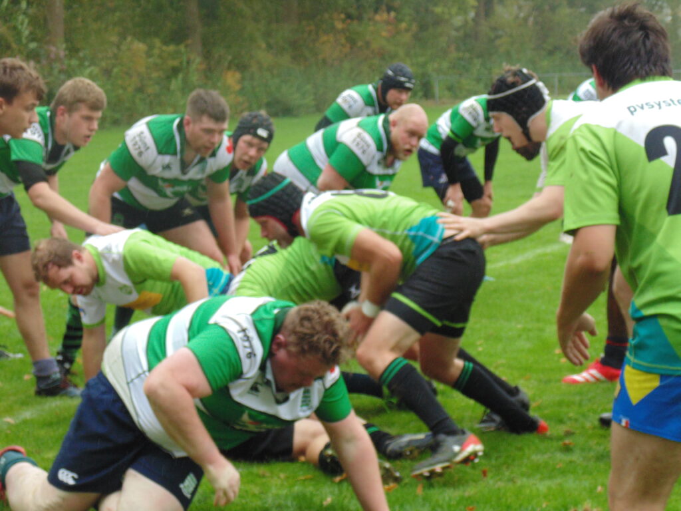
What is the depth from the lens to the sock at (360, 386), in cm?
770.0
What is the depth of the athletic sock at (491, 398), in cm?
725.0
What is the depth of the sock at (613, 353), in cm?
880.0
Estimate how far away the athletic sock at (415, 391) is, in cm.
685.0
